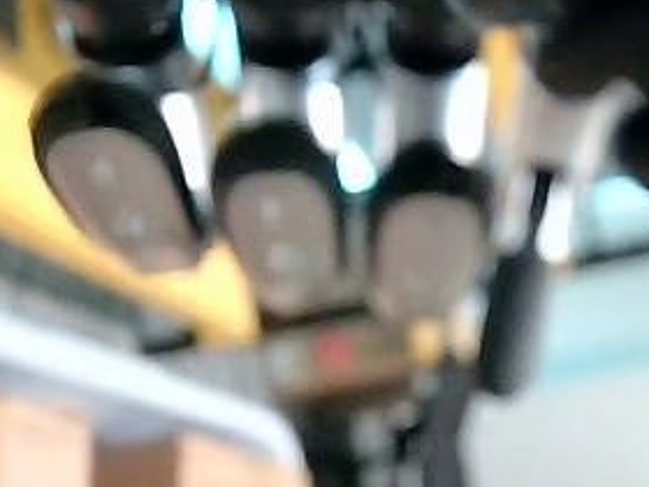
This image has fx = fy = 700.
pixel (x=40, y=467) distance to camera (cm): 20.3
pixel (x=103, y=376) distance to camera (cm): 26.5
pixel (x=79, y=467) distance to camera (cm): 21.9
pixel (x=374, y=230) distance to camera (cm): 9.2
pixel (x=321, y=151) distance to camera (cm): 9.3
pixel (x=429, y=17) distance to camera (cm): 9.0
